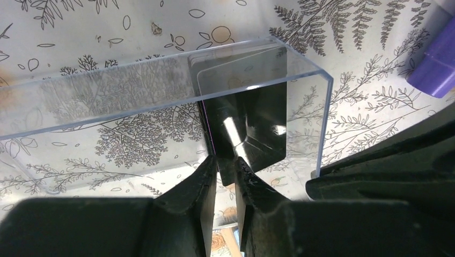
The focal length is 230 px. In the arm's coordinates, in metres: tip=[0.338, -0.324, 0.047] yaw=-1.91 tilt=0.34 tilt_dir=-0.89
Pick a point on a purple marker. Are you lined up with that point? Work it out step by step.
Purple marker: pixel (432, 78)
Spot straight below the gripper: (225, 159)
Gap right in the image ≈ 0.141 m
Gap up in the image ≈ 0.043 m
Image right, in the arm's axes = (cos(yaw), sin(yaw)) = (cos(-1.91), sin(-1.91)) = (-0.333, -0.943)
Image up, in the arm's axes = (-sin(yaw), cos(yaw)) = (0.943, -0.333)
Move = gap right × image right + gap up × image up = 0.141 × (-0.333, -0.943) + 0.043 × (0.943, -0.333) = (-0.006, -0.147) m
Target = tip + move = (0.338, -0.324) + (-0.006, -0.147) = (0.332, -0.471) m
Distance to move = √((-0.006)² + (-0.147)²) = 0.147 m
Lined up (within 0.02 m)? 0.147 ≥ 0.02, so no
